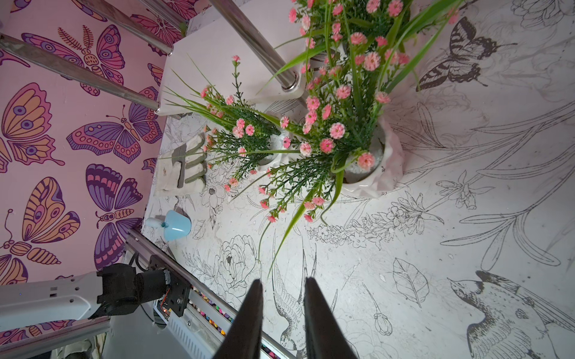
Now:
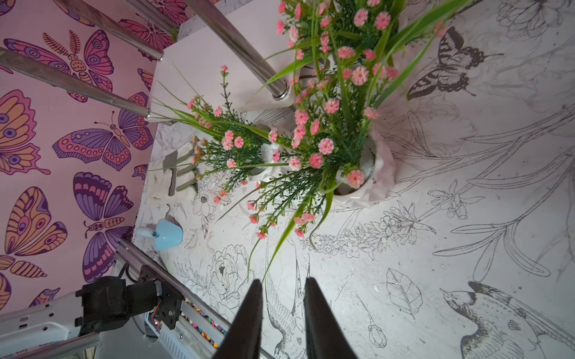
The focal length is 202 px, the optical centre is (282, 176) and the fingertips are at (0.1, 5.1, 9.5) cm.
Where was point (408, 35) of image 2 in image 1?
[419, 21]
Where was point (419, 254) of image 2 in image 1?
[426, 243]
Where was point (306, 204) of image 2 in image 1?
[316, 189]
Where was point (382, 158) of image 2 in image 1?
[392, 147]
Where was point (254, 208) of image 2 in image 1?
[265, 193]
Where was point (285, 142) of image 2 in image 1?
[295, 129]
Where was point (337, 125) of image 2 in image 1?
[348, 112]
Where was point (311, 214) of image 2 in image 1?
[321, 198]
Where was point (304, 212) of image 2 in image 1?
[314, 197]
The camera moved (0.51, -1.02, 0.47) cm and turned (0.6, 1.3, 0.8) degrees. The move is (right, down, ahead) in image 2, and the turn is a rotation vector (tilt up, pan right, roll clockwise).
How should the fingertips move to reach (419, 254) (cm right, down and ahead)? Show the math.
Match in image 1: (426, 243)
Lens distortion: small, but non-square pixels can throw off triangulation
Depth by eye ~ 23.0 cm
Right of the camera ~ 15.7 cm
Down from the camera ~ 8.3 cm
Offset = (right, down, depth) - fingertips = (15.7, 8.3, 23.0) - (0.1, 5.1, 9.5) = (15.6, 3.2, 13.5) cm
Between the fingers? no
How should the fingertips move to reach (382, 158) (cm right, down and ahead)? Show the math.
Match in image 1: (392, 147)
Lens distortion: small
Corrected for the turn = (392, 147) rotated by (-0.6, -1.3, -0.8) degrees = (386, 148)
Shift in y = 148 - 158 = -10 px
Pixels from centre = 148 - 176 = -28 px
Depth = (focal length * move down - pixels from centre * move ahead) / shift = (202 * (-1.02) - (-28) * 0.47) / (-10) = (-206.04 - (-13.16)) / (-10) = -192.88 / (-10) = 19.3 cm
Right of the camera = (x - centre x) * depth / focal length = (382 - 282) * 19.3 / 202 = 9.6 cm
Down from the camera = (y - centre y) * depth / focal length = (158 - 176) * 19.3 / 202 = -1.7 cm
Offset = (right, down, depth) - fingertips = (9.6, -1.7, 19.3) - (0.1, 5.1, 9.5) = (9.5, -6.8, 9.8) cm
Between the fingers? no
